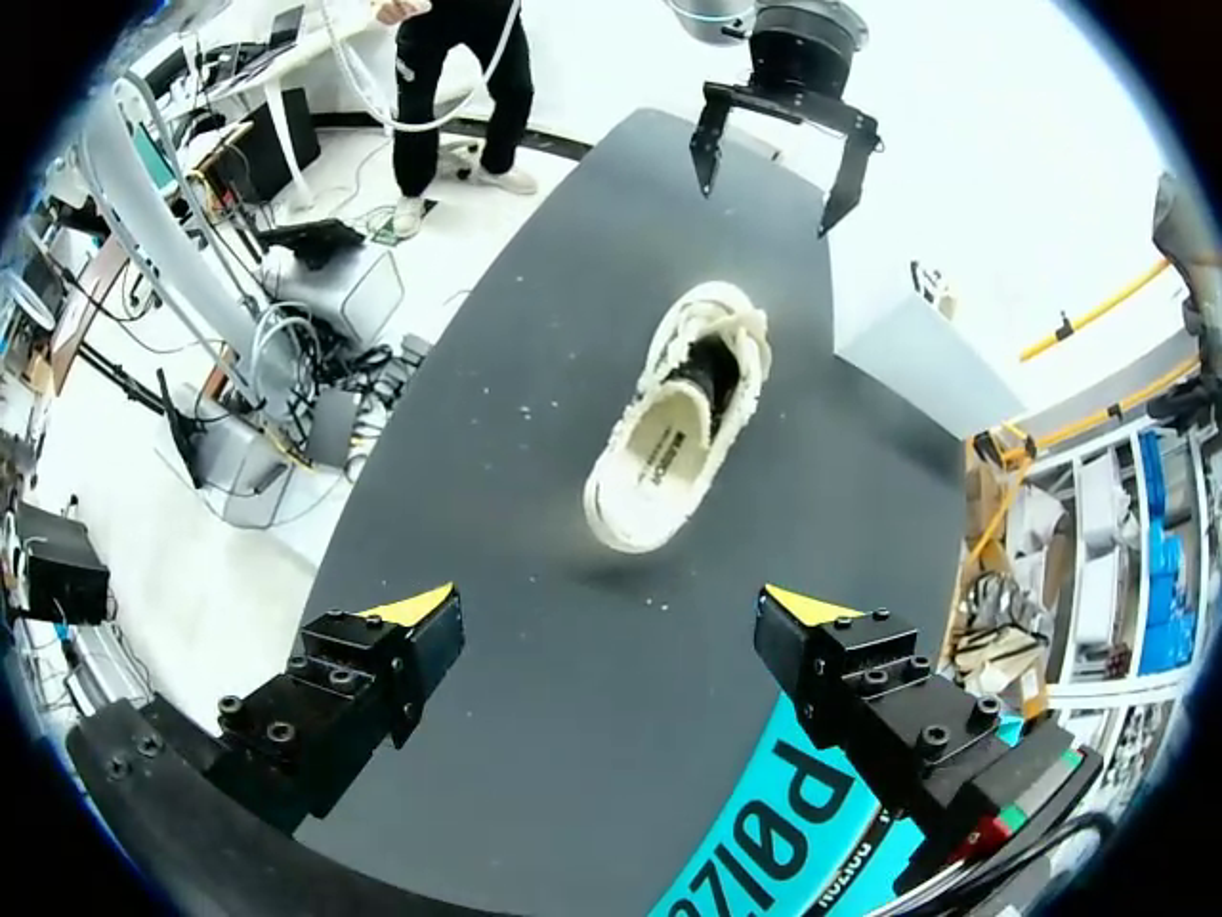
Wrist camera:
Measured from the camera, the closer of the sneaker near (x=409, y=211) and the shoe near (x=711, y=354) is the shoe.
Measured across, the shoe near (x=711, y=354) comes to 7.3 cm.
